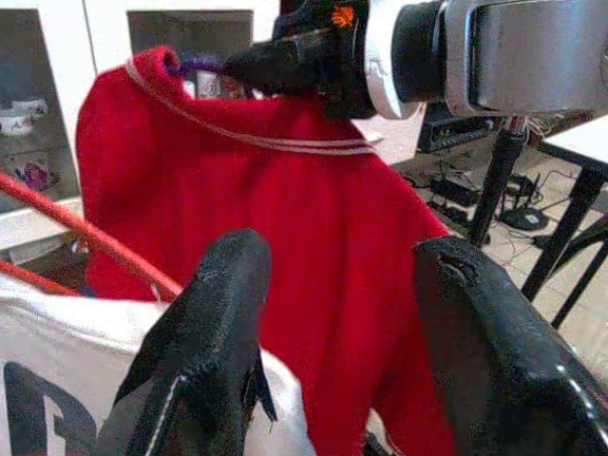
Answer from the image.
depth at the spot at (323, 150): 27.3 cm
measured depth of the spot at (116, 183): 33.7 cm
depth separation the spot at (204, 401) to the spot at (375, 67): 14.6 cm
straight-line distance the spot at (375, 67) to the spot at (204, 401): 18.5 cm
the spot at (335, 133)–the spot at (116, 183) distance: 18.3 cm
closer one (the spot at (195, 211), the spot at (335, 133)): the spot at (335, 133)
the spot at (480, 257) range from camera: 8.2 cm
